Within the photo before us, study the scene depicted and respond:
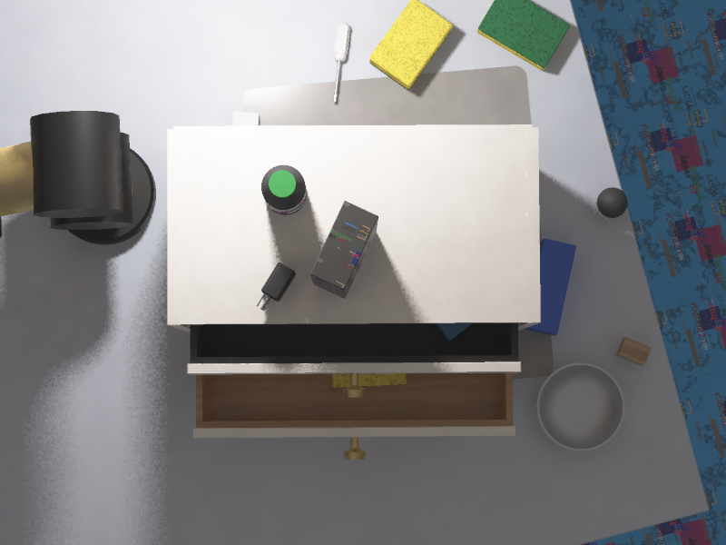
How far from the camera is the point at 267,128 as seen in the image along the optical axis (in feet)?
7.324

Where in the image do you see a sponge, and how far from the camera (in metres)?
(410, 44), 2.478 metres

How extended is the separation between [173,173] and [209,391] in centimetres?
30.6

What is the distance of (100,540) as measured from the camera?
247.3cm

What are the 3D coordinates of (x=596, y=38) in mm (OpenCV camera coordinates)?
(390, -390, 3193)

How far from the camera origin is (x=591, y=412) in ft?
8.147

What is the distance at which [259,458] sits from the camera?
248.1cm

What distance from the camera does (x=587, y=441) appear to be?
8.107ft

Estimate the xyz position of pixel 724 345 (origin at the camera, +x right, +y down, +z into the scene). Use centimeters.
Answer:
(59.7, 12.1, 316.2)

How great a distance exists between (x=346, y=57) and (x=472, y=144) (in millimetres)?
345

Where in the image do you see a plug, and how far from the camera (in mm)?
(277, 284), 2184 mm

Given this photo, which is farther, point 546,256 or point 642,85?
point 642,85

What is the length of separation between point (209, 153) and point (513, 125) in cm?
35.6

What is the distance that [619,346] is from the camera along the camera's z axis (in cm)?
249.1

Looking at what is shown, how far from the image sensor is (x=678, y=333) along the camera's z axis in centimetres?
316.3

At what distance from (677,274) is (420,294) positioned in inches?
41.38

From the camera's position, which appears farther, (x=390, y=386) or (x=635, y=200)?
(x=635, y=200)

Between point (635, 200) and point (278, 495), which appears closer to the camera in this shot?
point (278, 495)

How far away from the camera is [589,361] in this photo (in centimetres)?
249.1
